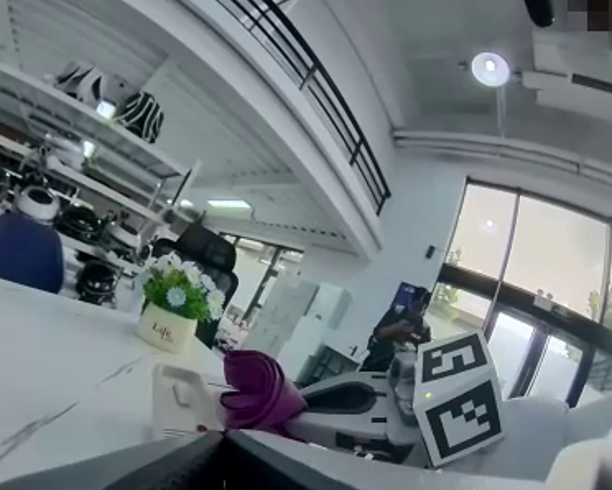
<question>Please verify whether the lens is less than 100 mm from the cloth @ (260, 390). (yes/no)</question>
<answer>No</answer>
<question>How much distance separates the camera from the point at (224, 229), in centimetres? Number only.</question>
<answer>544.8</answer>
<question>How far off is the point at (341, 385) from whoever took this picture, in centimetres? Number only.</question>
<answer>24.2</answer>
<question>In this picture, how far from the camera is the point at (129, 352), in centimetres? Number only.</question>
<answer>30.8</answer>
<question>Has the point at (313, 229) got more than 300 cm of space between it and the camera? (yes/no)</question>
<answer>Yes</answer>
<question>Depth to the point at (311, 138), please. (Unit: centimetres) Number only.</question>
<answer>269.7</answer>
